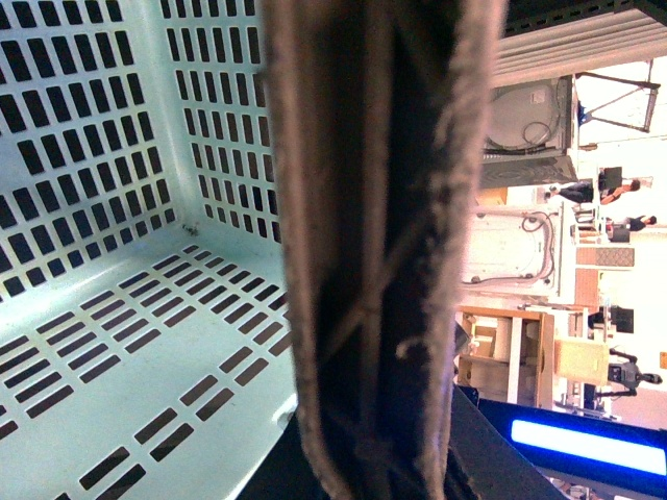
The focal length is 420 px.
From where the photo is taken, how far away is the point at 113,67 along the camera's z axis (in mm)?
154

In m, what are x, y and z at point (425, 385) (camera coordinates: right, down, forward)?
(0.012, 0.017, 0.054)

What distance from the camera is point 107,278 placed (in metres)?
0.177

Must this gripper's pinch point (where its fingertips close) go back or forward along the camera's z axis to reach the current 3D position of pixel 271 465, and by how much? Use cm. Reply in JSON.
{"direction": "back", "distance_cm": 4.6}

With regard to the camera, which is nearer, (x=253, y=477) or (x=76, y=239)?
(x=253, y=477)

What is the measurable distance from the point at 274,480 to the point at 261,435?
72 mm

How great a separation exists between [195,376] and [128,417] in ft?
0.074

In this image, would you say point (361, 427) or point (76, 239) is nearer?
point (361, 427)

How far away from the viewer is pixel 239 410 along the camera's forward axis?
0.419ft

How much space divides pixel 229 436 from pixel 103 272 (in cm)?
9.9

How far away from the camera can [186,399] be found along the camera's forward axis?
0.431 feet

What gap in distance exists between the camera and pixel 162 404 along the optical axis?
130mm

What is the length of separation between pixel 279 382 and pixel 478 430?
83 millimetres

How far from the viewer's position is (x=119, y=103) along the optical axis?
160 millimetres

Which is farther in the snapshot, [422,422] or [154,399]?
[154,399]

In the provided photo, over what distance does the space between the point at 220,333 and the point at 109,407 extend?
0.137 feet

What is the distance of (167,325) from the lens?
158 millimetres

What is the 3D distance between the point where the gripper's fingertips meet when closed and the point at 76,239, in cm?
13.1

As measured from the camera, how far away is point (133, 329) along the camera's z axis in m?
0.156

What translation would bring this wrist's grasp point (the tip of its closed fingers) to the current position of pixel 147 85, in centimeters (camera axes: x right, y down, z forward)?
(-8.5, -8.7, 6.5)

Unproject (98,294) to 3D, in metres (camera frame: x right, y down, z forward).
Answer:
(-0.098, 0.016, 0.173)

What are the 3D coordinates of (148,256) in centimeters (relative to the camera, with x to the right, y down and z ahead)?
(-8.4, 0.1, 19.0)

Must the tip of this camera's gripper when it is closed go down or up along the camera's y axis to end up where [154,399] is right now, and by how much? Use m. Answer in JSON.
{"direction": "down", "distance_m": 0.028}

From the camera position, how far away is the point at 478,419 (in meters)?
0.067

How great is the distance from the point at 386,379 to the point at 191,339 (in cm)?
11.3
